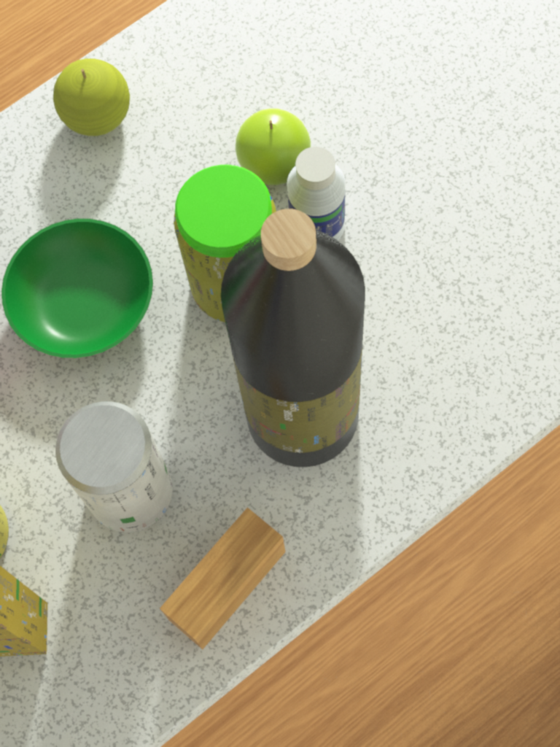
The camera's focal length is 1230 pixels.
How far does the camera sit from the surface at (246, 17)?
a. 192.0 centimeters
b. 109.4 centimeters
b

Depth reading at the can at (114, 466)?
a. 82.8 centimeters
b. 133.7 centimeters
a

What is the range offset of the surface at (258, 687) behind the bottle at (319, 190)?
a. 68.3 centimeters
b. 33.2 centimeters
a

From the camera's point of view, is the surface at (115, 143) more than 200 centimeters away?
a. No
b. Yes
a

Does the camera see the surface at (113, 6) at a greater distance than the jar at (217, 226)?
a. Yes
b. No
a

